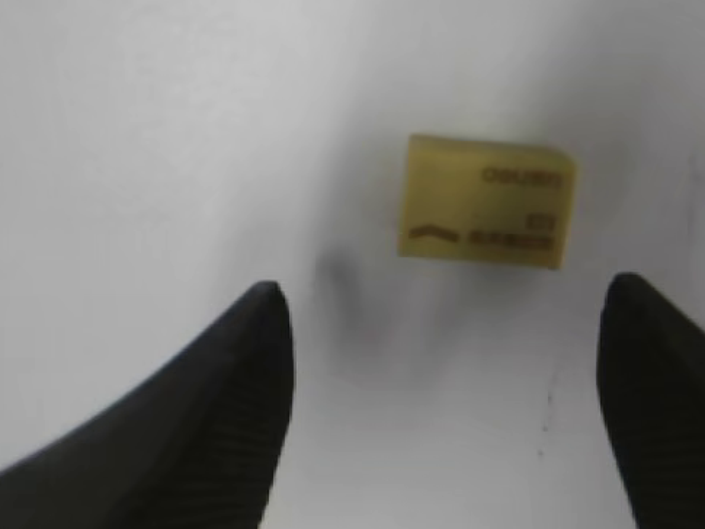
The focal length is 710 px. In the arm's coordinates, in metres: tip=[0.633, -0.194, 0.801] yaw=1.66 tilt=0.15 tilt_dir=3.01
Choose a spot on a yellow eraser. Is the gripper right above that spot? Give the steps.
Yellow eraser: pixel (481, 202)
Where the gripper would land: (444, 276)
Error right in the image: about 0.006 m
Error up in the image: about 0.020 m
Image right, in the arm's axes = (cos(yaw), sin(yaw)) = (cos(1.66), sin(1.66)) = (-0.089, 0.996)
Image up, in the arm's axes = (-sin(yaw), cos(yaw)) = (-0.996, -0.089)
Move = error right * image right + error up * image up = 0.006 * (-0.089, 0.996) + 0.020 * (-0.996, -0.089) = (-0.020, 0.004) m
Goal = tip + move = (0.633, -0.194) + (-0.020, 0.004) = (0.613, -0.190) m
Distance to move = sqrt((-0.020)^2 + 0.004^2) = 0.02040 m
Lined up (within 0.02 m)? 0.02040 >= 0.02, so no
